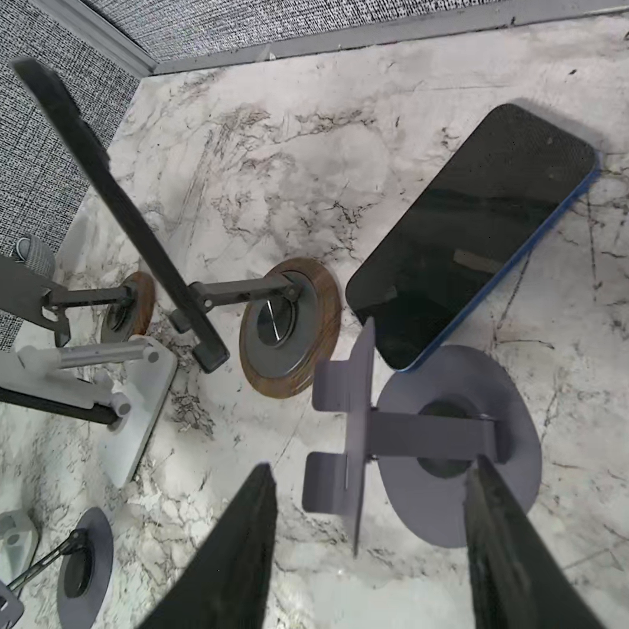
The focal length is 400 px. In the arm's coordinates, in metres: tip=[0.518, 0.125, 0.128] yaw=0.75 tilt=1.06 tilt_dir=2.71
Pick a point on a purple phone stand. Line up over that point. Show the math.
Purple phone stand: pixel (455, 442)
Spot straight below the gripper: (491, 479)
Error right in the image ≈ -0.005 m
Error up in the image ≈ 0.013 m
Image right, in the arm's axes = (cos(yaw), sin(yaw)) = (cos(0.75), sin(0.75)) = (0.732, 0.682)
Image up, in the arm's axes = (-sin(yaw), cos(yaw)) = (-0.682, 0.732)
Move = error right * image right + error up * image up = -0.005 * (0.732, 0.682) + 0.013 * (-0.682, 0.732) = (-0.013, 0.006) m
New position = tip + move = (0.518, 0.125) + (-0.013, 0.006) = (0.505, 0.131) m
Distance to move = sqrt((-0.013)^2 + 0.006^2) = 0.014 m
Lined up already (within 0.02 m)? 0.014 < 0.02, so yes
